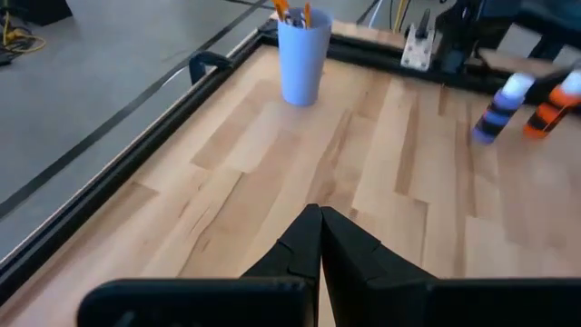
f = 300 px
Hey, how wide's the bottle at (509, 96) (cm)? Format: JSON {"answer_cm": 3.3}
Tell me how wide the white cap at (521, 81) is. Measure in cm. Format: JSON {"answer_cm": 2.7}
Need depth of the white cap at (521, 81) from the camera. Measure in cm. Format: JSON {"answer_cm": 37.5}
